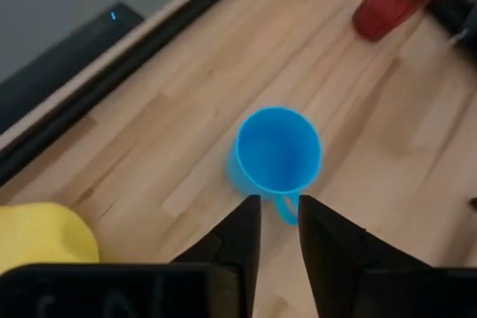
To line the gripper up with the handle in its own frame, it must move 11.9 cm down.
The gripper, to aim squarely at the yellow cloth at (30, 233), must move in the image down.
The yellow cloth is positioned to the gripper's left.
The left/right gap between the gripper fingers and the handle measures 2.6 cm to the right.
From the end effector fingertips to the blue mug it is 23.7 cm.
Ignoring sideways offset, the handle is ahead of the fingertips along the gripper's pointing direction by 19.9 cm.
